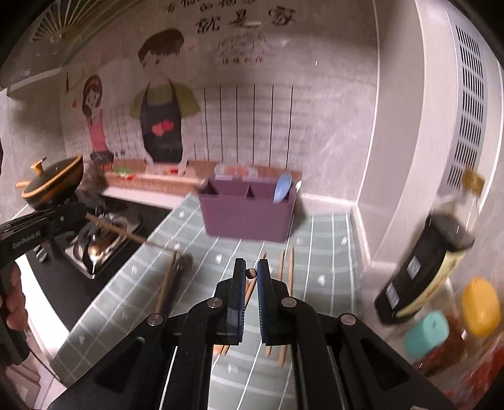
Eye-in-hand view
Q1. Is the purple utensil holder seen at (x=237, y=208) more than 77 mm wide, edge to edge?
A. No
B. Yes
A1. B

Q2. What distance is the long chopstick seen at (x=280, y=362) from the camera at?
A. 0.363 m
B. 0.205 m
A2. B

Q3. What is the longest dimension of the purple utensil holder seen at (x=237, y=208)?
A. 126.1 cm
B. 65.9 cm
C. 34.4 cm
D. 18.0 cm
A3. D

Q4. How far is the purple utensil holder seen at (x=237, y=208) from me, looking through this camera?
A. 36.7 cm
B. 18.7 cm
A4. A

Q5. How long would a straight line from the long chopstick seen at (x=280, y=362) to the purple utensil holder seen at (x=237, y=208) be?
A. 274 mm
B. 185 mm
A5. A

